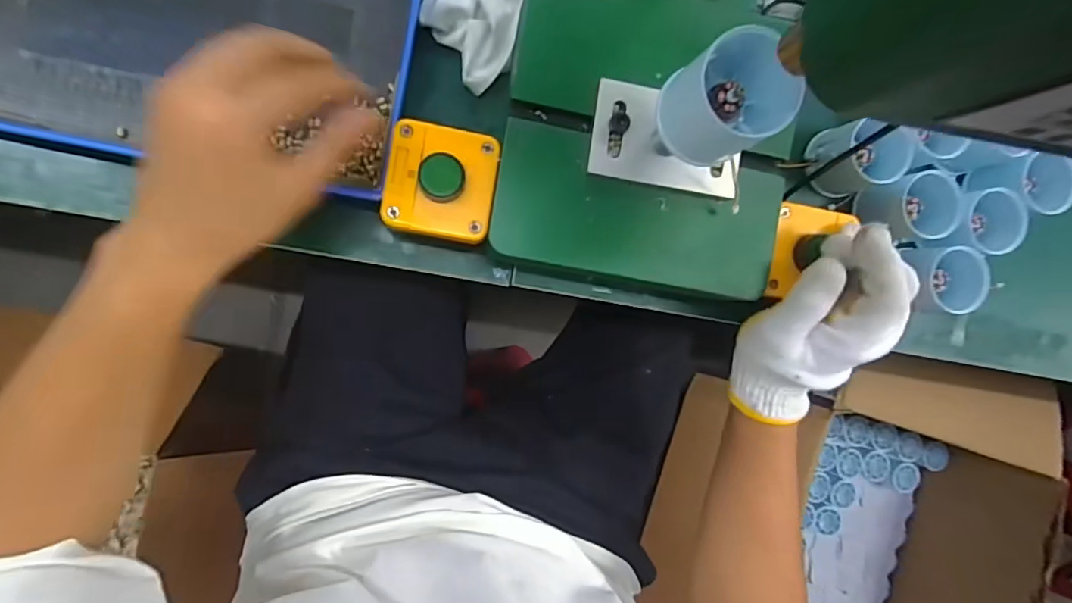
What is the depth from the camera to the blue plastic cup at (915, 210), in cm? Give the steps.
Edge pixels: (856, 215), (962, 192)
Actual size parallel to the image plane ≈ 8.4 cm
Size in pixels = sqrt((962 - 856)^2 + (215 - 192)^2) = 108 px
Focal length ≈ 540 px
Distance = focal length * actual size / size in pixels = 540 * 8.4 / 108 = 42.0 cm
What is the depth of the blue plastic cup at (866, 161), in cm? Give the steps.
Edge pixels: (808, 170), (919, 137)
Actual size parallel to the image plane ≈ 8.9 cm
Size in pixels = sqrt((919 - 808)^2 + (170 - 137)^2) = 116 px
Distance = focal length * actual size / size in pixels = 540 * 8.9 / 116 = 41.4 cm
